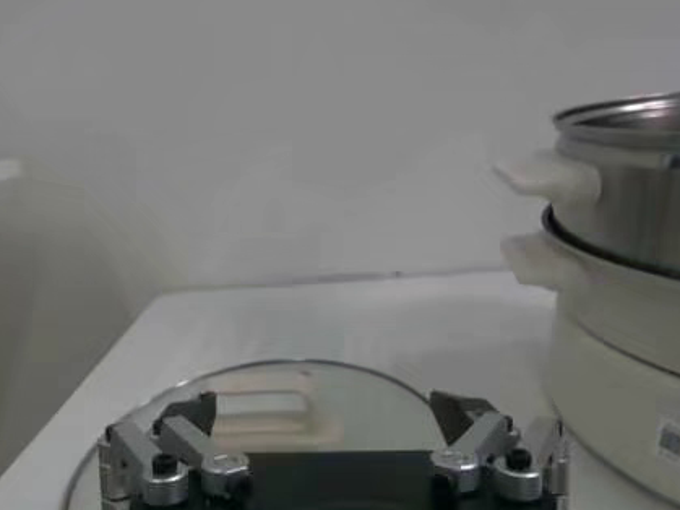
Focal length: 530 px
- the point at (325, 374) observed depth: 19 inches
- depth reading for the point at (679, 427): 12 inches
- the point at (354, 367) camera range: 19 inches
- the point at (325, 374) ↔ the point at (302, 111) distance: 13 inches
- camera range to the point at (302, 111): 26 inches
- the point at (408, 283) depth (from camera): 28 inches
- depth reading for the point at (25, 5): 25 inches
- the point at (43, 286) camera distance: 29 inches
